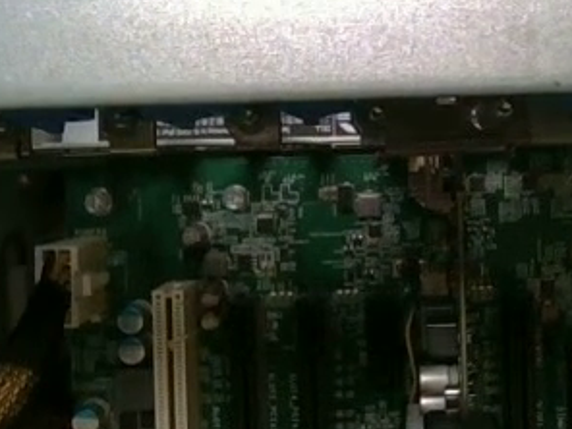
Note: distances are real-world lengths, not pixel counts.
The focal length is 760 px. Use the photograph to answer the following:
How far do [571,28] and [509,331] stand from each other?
16.4 centimetres

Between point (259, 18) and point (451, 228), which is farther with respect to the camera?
point (451, 228)

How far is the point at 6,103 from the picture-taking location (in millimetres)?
86

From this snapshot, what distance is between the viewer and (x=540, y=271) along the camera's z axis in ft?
0.74

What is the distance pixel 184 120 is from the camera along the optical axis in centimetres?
11.7

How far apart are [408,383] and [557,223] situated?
0.07 m

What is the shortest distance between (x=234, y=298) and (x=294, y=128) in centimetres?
12.1

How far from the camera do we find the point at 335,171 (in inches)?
9.17

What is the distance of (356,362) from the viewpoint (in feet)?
0.77

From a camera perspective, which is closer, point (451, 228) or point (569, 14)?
point (569, 14)

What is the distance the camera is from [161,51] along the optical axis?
0.08 m

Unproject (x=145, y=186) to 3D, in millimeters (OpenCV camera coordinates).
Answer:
(-42, -9, 241)

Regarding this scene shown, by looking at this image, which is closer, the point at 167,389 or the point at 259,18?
the point at 259,18

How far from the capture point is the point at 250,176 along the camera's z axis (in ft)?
0.78

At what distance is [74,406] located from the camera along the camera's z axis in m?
0.25

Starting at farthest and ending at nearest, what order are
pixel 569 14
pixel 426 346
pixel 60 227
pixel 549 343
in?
pixel 60 227, pixel 549 343, pixel 426 346, pixel 569 14

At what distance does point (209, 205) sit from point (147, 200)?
1.9 cm

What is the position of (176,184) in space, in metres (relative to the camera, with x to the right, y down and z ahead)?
(-0.033, -0.010, 0.240)

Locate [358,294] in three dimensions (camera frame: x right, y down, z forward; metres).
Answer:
(0.022, 0.024, 0.235)

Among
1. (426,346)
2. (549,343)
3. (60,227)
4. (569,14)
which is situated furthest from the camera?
(60,227)

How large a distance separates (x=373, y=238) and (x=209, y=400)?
70 mm

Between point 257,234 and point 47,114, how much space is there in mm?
124

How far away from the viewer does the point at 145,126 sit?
0.414 ft
